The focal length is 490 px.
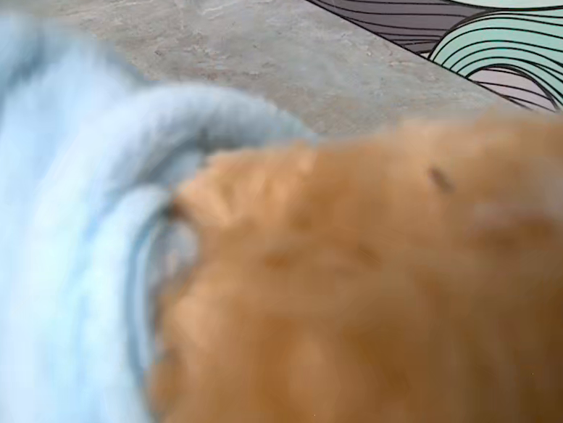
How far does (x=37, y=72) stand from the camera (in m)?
0.07

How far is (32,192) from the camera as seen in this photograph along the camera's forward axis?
6.2cm

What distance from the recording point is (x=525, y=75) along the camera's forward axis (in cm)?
51.9

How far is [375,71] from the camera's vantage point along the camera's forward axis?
20.06 inches

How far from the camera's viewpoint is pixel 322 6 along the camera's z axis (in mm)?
657

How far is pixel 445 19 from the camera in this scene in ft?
1.81

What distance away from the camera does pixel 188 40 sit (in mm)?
515

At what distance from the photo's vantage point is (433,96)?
19.14 inches
